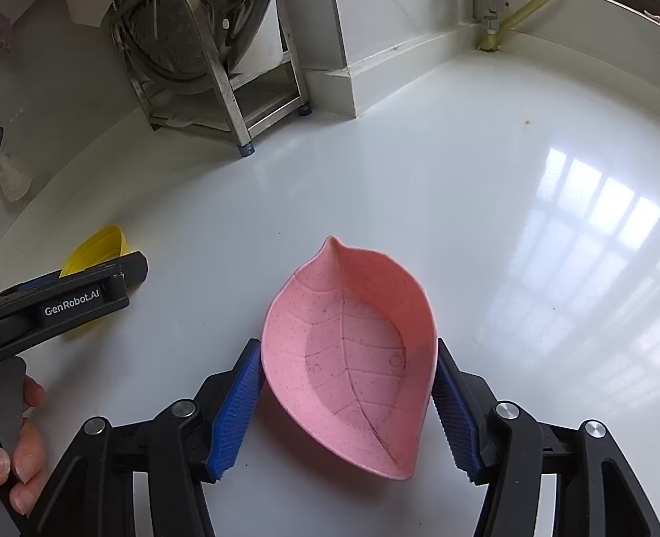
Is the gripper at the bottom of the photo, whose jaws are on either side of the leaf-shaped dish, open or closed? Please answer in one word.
Open
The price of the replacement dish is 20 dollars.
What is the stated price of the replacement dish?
20 dollars
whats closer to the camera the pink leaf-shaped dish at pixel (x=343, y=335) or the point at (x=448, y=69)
the pink leaf-shaped dish at pixel (x=343, y=335)
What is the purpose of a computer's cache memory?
Cache memory stores frequently used data so that the processor can access it quickly.
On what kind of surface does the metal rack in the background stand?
A glossy white countertop
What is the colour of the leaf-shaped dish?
Pink
